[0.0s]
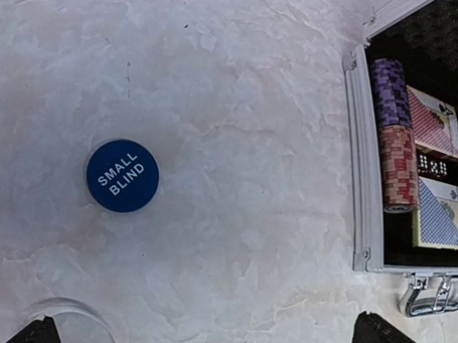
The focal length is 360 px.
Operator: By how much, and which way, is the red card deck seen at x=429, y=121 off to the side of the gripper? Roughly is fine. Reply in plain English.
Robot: The TCP must translate sideways to align with the red card deck seen at x=429, y=121, by 23 cm right.
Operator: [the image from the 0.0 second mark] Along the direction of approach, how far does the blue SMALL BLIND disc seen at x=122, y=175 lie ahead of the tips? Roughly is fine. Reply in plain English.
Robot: The blue SMALL BLIND disc seen at x=122, y=175 lies ahead of the gripper tips, along the gripper axis, by 14 cm.
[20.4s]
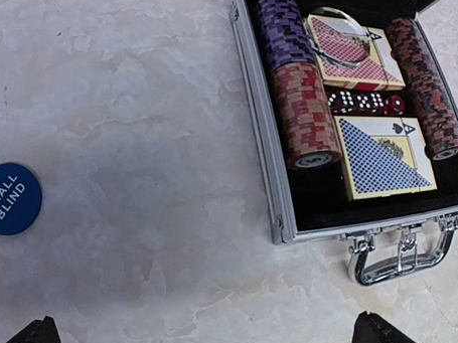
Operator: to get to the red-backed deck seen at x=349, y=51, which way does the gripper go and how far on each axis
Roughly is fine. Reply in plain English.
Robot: The TCP reaches the red-backed deck seen at x=349, y=51 after a tool-frame translation of 12 cm right, 5 cm up and 22 cm forward.
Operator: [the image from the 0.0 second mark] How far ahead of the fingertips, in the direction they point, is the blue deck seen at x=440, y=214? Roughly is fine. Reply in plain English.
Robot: For the fingertips to be even with the blue deck seen at x=440, y=214, the arm must advance 16 cm.
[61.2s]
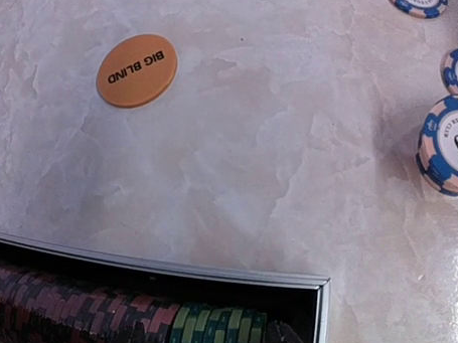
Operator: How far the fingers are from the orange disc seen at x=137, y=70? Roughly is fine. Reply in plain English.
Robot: Distance from the fingertips to the orange disc seen at x=137, y=70: 15 cm.
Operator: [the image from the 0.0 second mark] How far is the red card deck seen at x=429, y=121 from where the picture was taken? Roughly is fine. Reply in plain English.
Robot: The red card deck seen at x=429, y=121 is at a depth of 31 cm.
